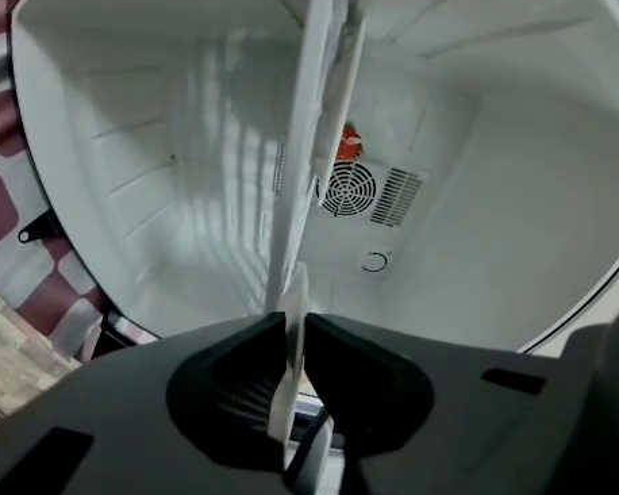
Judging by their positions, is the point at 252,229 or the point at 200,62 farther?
the point at 252,229

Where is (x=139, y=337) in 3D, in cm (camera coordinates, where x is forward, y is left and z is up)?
(23.0, 23.5, -13.6)

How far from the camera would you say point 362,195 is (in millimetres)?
266

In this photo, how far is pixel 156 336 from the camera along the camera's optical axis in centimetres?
24.5

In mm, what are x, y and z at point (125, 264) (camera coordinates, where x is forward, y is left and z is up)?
(210, 238, -30)

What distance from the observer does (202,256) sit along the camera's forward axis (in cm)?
35.0

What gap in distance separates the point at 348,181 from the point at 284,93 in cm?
13.7

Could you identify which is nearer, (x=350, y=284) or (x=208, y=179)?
(x=208, y=179)

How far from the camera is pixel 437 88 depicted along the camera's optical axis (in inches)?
6.54

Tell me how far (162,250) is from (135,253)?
0.06m

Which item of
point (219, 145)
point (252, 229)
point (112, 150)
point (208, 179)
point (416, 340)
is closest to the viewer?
point (416, 340)

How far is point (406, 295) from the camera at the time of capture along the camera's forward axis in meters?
0.29

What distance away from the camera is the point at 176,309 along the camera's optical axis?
0.897ft

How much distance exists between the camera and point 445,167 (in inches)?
8.85

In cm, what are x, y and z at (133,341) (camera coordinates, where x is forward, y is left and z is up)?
(22.4, 24.4, -14.3)

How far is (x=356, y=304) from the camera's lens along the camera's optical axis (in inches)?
13.45

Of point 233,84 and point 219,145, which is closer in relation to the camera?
point 233,84

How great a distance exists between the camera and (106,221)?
16.5cm

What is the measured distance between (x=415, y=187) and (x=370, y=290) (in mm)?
197

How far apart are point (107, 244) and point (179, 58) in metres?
0.25

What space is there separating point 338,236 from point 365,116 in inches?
7.09

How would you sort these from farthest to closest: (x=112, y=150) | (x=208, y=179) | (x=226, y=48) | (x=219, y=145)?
(x=208, y=179) > (x=219, y=145) > (x=226, y=48) > (x=112, y=150)

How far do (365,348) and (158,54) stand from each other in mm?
320
